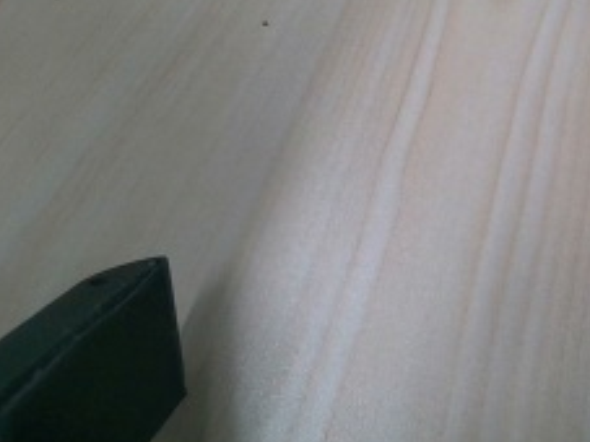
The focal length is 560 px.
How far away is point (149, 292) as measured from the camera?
0.078 meters

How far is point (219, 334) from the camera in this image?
102 millimetres

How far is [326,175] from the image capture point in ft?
0.378

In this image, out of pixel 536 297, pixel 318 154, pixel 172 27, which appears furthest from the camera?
pixel 172 27

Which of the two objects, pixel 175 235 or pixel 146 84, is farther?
pixel 146 84

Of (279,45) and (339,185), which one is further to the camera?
(279,45)

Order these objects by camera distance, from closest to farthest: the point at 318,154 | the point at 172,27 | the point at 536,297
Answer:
the point at 536,297
the point at 318,154
the point at 172,27

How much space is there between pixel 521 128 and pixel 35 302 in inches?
3.96

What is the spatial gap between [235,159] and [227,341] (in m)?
0.039

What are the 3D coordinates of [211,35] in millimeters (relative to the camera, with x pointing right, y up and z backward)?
(-19, 44, -139)

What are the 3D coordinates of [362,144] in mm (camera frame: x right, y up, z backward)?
(14, 16, -118)

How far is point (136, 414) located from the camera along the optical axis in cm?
7.5

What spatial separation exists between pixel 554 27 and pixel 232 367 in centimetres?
10.5

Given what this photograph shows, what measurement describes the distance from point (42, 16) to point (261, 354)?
0.338 feet

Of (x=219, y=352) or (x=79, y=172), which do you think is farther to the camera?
(x=79, y=172)

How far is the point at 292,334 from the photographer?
100 mm

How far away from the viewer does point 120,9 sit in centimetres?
14.7

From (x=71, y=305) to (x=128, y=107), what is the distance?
0.070 meters

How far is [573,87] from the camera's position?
0.118 m

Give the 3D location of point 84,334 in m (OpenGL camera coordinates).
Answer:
(-0.023, -0.012, -0.066)

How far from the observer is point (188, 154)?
12.3 centimetres

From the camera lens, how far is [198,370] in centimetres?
10.0
